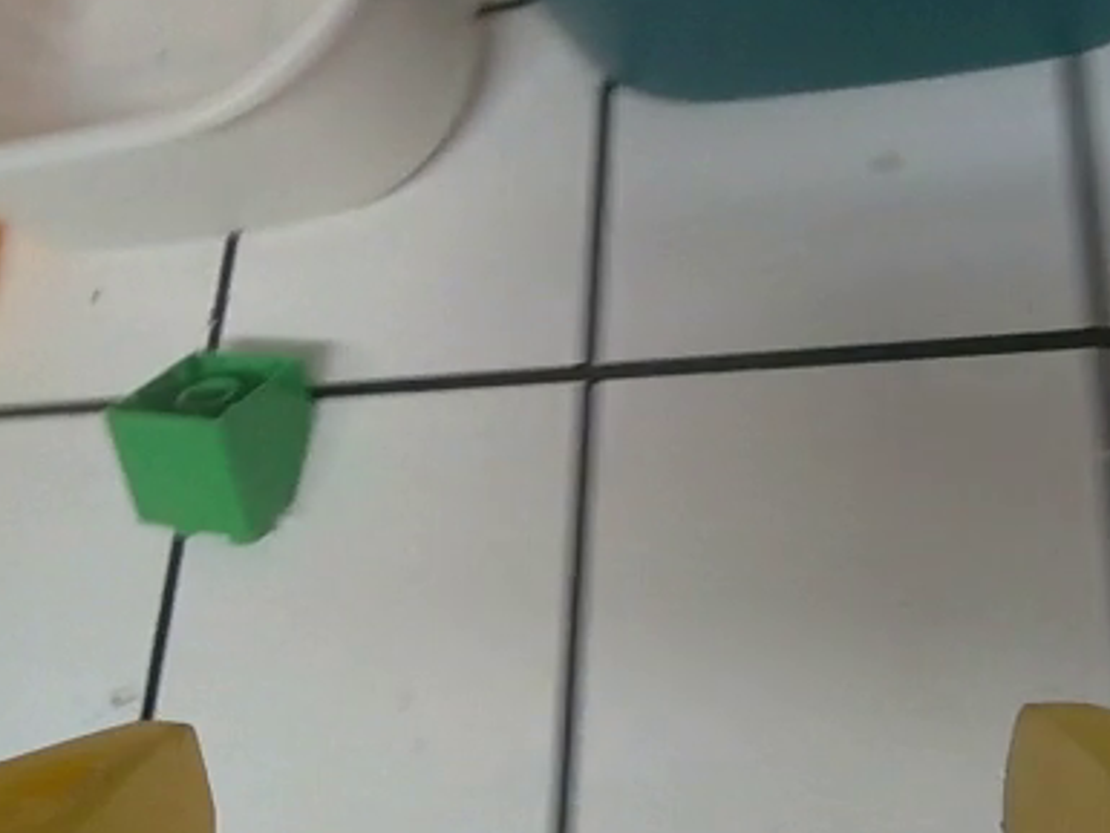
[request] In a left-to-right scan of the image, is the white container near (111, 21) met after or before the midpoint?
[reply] Before
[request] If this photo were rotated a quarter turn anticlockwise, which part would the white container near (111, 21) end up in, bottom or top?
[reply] Bottom
